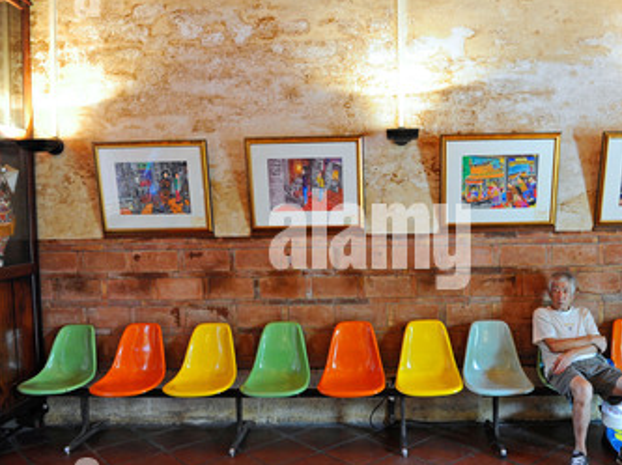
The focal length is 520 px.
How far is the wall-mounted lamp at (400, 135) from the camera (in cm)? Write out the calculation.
Edges: (386, 136), (418, 136)
Real size ≈ 25.8 cm
Size in the image = 418 − 386 = 32 px
Distance from the camera = focal length × real size ÷ size in the image = 520 × 25.8 ÷ 32 = 419.2 cm
